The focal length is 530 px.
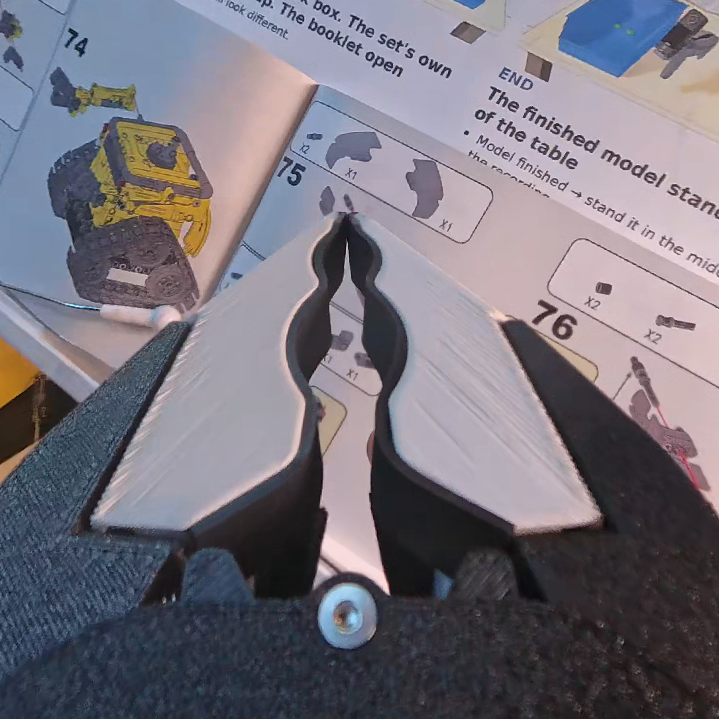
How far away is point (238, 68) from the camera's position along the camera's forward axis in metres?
0.162

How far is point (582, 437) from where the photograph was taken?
7.8 cm

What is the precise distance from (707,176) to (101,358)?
0.674ft

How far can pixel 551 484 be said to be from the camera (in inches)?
2.85

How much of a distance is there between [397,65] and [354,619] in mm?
157

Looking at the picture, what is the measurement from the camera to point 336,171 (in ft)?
0.539

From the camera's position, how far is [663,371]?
149 mm

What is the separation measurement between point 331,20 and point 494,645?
0.583ft

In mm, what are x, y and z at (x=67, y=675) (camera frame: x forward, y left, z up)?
(53, 26, -27)

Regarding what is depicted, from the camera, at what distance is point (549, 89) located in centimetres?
14.6

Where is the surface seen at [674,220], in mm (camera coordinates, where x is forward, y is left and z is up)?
(142, -87, 40)

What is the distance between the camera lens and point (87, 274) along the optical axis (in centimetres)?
19.3

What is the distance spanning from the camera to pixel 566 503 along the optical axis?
7.1 centimetres

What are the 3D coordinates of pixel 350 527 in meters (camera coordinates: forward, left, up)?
(0.182, 0.003, -0.050)

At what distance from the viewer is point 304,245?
0.115m
